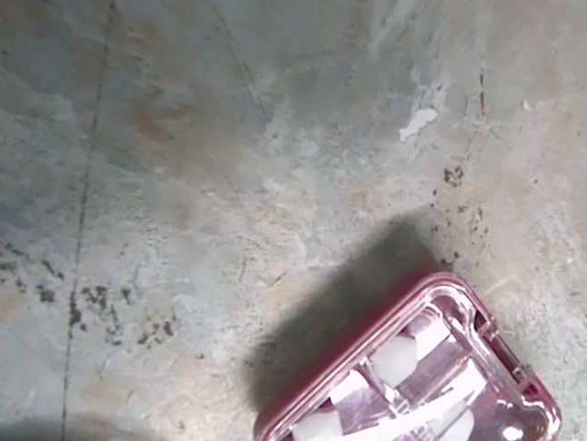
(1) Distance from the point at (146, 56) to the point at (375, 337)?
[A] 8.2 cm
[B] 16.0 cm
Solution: [A] 8.2 cm
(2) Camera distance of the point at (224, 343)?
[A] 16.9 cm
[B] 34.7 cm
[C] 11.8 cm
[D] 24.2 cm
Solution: [A] 16.9 cm
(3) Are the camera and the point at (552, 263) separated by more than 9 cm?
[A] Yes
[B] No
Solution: [A] Yes
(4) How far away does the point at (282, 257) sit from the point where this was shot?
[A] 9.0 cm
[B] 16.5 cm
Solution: [B] 16.5 cm
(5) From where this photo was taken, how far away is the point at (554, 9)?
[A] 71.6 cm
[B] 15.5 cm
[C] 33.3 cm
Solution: [B] 15.5 cm
